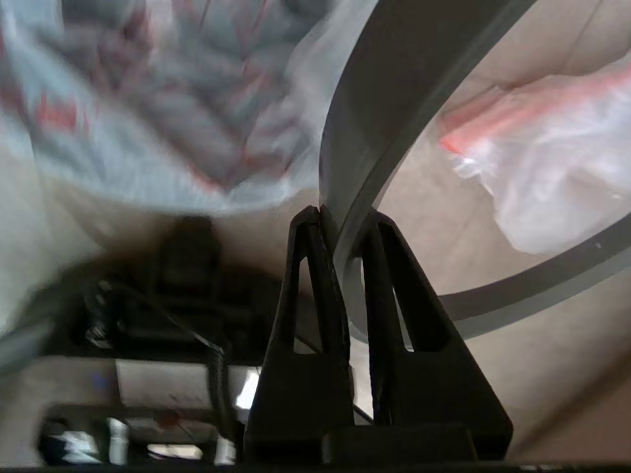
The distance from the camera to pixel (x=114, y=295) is 41 centimetres.
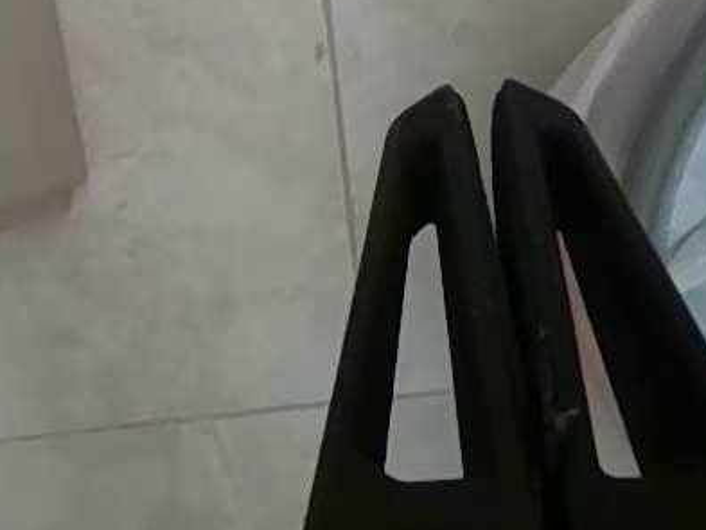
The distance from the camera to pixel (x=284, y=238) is 66 centimetres.
